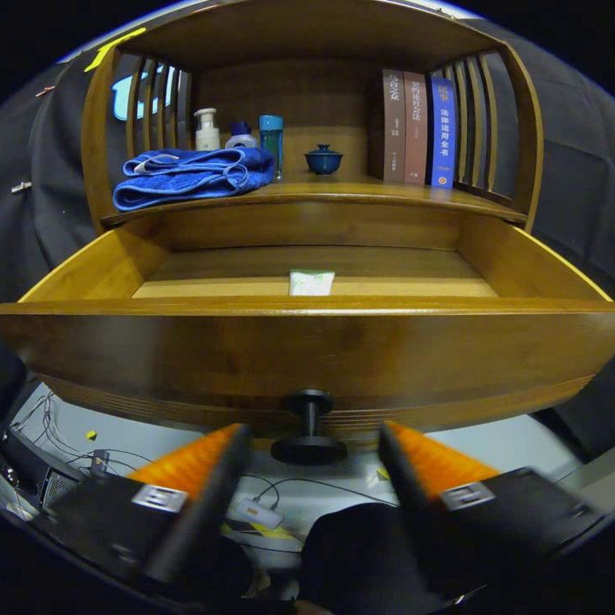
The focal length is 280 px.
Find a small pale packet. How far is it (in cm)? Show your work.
Position in the image: (311, 282)
Edges: (289, 283), (332, 283)
Span in pixels = 332 - 289 = 43 px
True span ~ 4.9 cm
Depth = focal length * true span / span in pixels = 280 * 4.9 / 43 = 31.9 cm
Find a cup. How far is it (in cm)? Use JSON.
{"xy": [325, 160], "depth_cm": 40.4}
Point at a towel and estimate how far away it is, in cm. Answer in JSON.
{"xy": [190, 175], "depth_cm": 24.0}
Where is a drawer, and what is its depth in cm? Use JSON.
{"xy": [309, 342], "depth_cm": 12.0}
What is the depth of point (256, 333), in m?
0.12
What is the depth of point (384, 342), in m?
0.12
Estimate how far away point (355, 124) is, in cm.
44.0
